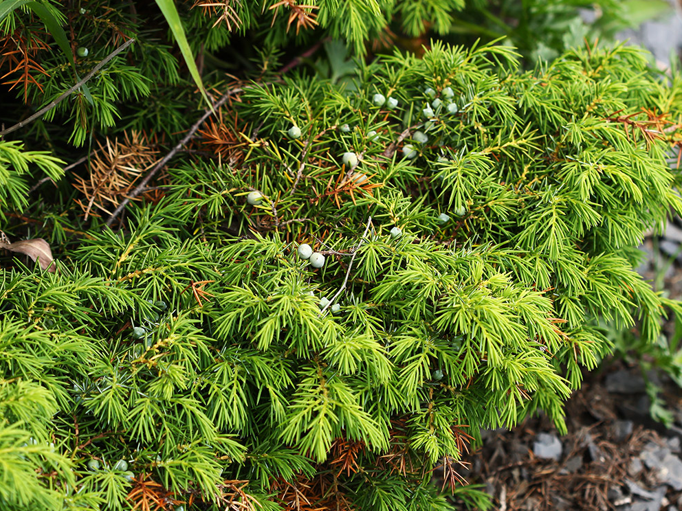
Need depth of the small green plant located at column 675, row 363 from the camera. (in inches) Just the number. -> 18.5
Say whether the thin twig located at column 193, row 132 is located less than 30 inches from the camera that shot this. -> Yes
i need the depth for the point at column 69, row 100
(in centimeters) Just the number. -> 35.0
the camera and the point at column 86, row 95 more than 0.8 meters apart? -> No
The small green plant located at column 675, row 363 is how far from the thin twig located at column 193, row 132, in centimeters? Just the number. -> 30.5
